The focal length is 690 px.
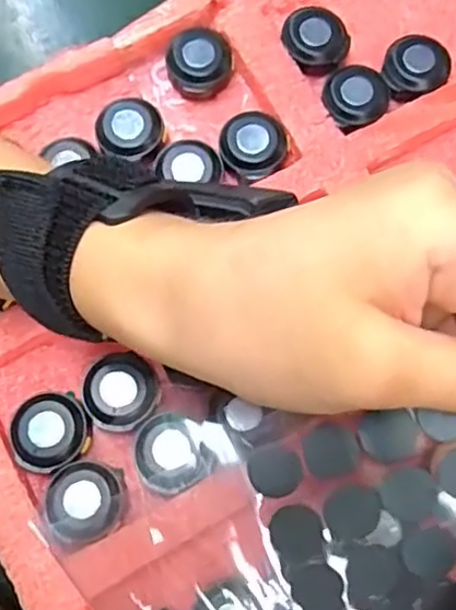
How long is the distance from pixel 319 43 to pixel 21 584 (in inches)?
9.93

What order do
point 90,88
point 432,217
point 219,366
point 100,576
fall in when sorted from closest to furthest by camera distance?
point 432,217 < point 219,366 < point 100,576 < point 90,88

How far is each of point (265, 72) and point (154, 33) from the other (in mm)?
54

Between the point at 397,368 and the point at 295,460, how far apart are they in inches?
3.93

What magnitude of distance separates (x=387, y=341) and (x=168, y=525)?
14.3 centimetres

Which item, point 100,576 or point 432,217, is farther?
point 100,576

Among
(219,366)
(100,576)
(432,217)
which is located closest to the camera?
(432,217)

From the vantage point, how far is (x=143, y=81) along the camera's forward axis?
32.0cm

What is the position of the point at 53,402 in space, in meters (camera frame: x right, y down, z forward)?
(-0.067, 0.037, 0.266)

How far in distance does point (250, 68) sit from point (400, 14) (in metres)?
0.08

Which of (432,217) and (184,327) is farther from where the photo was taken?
(184,327)

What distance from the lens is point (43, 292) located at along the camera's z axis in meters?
0.19

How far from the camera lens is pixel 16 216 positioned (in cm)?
19.0

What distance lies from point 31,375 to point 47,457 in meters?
0.04

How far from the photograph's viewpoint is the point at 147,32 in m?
0.32

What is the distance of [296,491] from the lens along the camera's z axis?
23.1 centimetres

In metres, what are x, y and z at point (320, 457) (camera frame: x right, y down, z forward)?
(0.032, 0.052, 0.231)

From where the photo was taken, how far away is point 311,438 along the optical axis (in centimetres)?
23.2

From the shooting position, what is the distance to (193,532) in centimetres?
25.2

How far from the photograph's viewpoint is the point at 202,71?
30.7cm

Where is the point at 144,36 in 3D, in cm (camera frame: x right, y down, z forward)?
(-3.7, -12.0, 31.6)

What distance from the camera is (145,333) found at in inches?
6.78
